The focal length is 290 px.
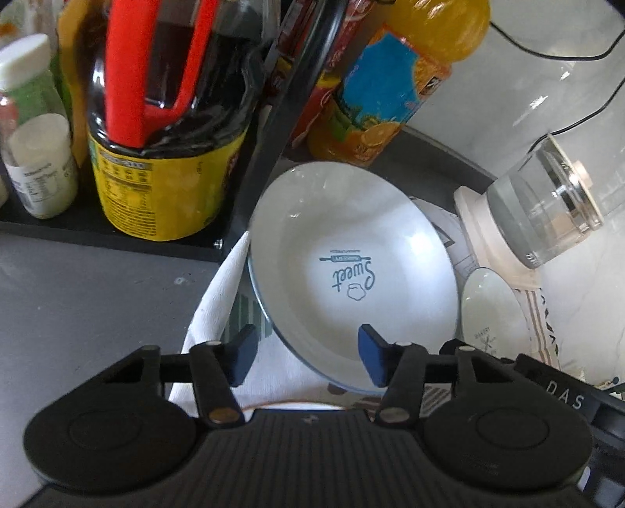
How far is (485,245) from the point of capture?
1.186ft

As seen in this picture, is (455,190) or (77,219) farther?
(455,190)

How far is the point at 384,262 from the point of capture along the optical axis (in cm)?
29.0

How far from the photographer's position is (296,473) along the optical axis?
0.141ft

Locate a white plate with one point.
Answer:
[289,406]

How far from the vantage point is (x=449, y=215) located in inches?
15.12

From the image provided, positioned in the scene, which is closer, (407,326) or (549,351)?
(407,326)

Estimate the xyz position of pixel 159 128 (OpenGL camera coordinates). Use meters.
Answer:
(-0.070, 0.062, -0.113)

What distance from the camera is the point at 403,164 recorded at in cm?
37.8

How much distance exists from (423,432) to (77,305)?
0.218 meters

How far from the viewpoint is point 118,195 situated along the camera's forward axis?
0.452ft

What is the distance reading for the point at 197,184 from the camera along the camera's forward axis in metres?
0.148

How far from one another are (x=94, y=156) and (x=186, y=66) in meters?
0.073

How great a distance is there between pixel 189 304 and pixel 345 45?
25.7 cm

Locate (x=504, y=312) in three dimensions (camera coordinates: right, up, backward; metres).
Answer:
(0.273, -0.072, -0.336)

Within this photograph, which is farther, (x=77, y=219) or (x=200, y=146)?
(x=77, y=219)

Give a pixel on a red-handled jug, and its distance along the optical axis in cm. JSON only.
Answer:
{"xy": [156, 117], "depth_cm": 11.0}

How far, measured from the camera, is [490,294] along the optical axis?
334 mm

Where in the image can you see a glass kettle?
(547,207)

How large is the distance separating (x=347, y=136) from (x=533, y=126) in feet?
1.194
